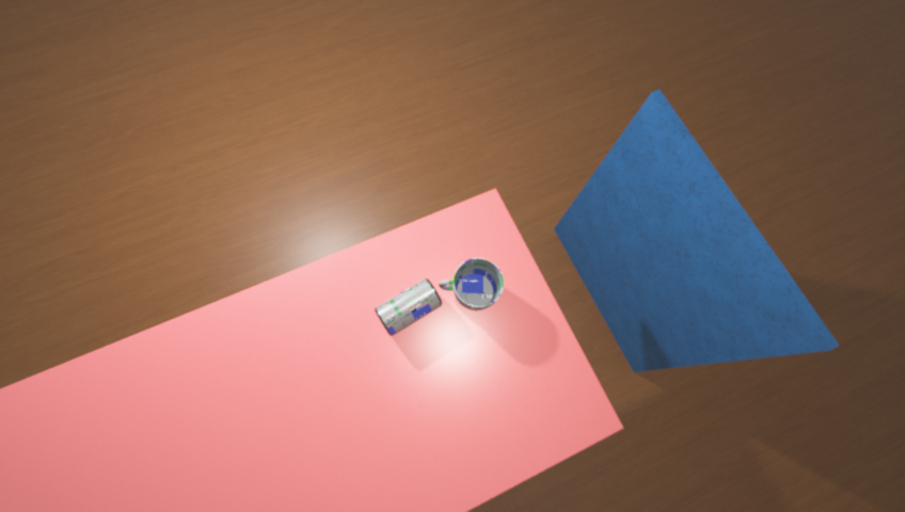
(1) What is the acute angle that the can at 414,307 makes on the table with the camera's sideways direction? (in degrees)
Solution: 32
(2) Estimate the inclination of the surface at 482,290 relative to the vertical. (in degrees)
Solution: 90
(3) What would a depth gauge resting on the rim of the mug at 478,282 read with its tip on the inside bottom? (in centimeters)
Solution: 7.8
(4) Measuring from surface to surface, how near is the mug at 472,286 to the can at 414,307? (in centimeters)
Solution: 1.1
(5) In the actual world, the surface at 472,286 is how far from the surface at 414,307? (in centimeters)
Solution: 14.3
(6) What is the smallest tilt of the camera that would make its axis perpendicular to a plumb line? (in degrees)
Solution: 72
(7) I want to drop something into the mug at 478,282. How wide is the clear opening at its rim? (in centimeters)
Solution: 9.4
